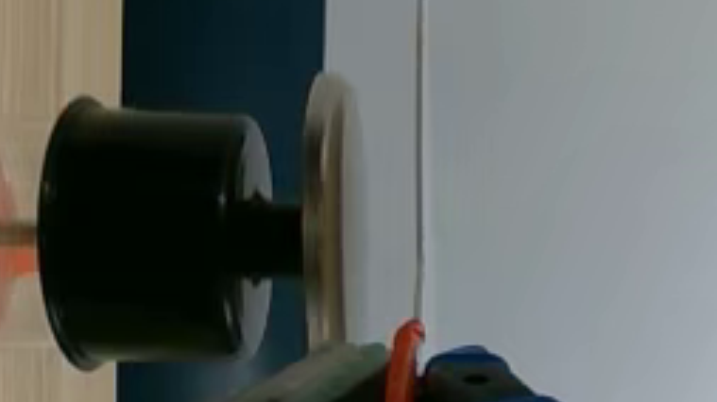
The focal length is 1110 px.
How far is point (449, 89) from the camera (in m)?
1.171
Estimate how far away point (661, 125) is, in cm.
121.0
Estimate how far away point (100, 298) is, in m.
0.150
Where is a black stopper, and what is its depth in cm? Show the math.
Position in the image: (168, 236)
Endpoints: (38, 233), (301, 233)
Size in the image = 301 - 38 = 263 px
Real size: about 3.6 cm
Depth = focal length * real size / size in the image = 1110 * 3.6 / 263 = 15.2 cm
